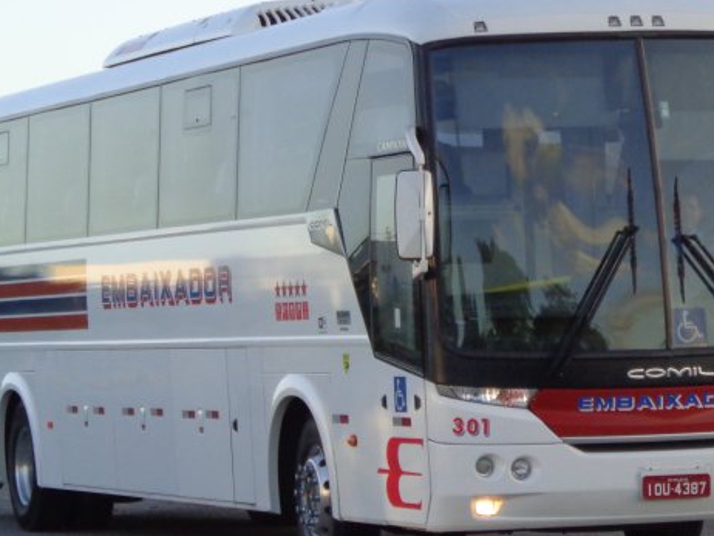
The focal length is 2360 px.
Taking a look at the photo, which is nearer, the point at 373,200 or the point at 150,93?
the point at 373,200

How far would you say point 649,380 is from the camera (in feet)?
40.1

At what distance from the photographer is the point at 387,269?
12.7 metres

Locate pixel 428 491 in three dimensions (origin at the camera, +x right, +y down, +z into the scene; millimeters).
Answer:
(371, 1157, 12182)

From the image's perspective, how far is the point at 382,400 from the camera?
12.7 metres

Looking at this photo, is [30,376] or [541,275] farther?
[30,376]

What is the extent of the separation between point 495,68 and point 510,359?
157cm

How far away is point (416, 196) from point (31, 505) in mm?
7329

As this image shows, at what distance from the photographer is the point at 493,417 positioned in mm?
12116

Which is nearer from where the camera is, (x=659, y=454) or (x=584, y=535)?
(x=659, y=454)

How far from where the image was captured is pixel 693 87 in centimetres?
1274

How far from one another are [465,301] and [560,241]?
0.59 metres

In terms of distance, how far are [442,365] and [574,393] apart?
2.27 ft

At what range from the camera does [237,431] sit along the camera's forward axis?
14752 millimetres

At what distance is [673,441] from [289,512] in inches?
115

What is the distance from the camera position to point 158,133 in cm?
1611

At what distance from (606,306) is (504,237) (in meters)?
0.64

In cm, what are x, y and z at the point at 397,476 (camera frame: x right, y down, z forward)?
(22, 110, 1247)

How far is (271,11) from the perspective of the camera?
15511mm

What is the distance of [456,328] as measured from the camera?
1219 centimetres

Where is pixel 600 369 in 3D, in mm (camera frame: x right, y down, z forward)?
(1259, 527, 12186)
